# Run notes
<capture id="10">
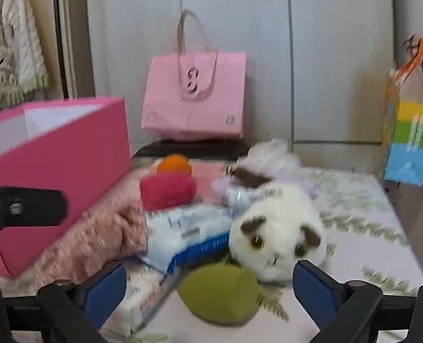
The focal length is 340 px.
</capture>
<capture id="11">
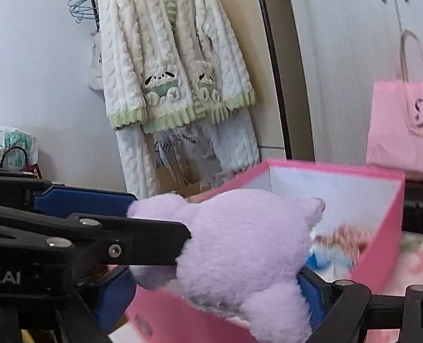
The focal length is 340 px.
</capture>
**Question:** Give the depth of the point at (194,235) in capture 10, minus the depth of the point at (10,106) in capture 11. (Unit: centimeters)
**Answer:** -106.4

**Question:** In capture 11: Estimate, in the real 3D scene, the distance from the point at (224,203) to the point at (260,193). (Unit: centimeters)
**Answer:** 1.7

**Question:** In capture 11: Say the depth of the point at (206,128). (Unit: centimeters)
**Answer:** 152.5

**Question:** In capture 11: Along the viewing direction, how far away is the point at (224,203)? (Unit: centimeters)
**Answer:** 13.7

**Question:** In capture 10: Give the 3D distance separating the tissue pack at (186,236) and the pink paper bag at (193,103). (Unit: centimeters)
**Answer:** 79.4

